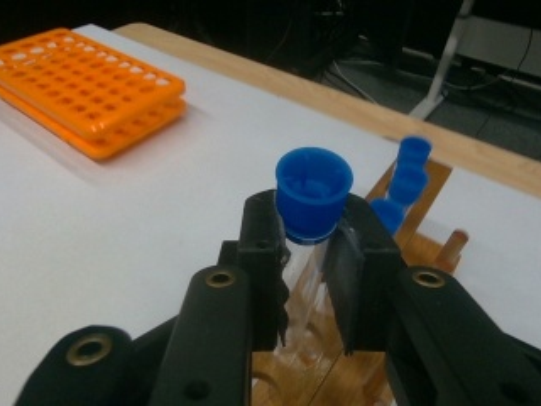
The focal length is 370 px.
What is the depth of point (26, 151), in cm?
38.0
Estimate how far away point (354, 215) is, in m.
0.090
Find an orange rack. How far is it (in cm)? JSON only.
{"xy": [102, 97], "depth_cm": 37.3}
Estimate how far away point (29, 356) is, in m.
0.235
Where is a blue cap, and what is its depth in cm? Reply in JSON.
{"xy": [313, 171], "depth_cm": 8.5}
